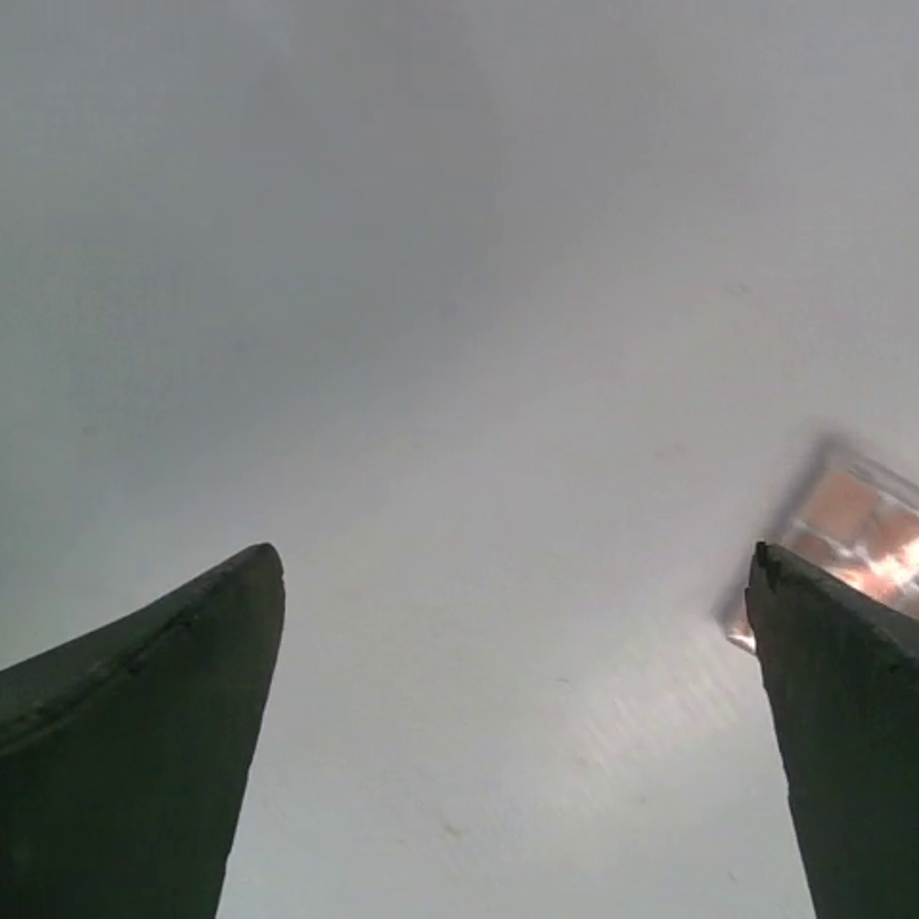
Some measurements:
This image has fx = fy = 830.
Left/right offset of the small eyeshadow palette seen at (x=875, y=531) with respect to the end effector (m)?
0.112 meters right, approximately.
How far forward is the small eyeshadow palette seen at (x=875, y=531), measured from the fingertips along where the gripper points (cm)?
6.5 centimeters ahead.
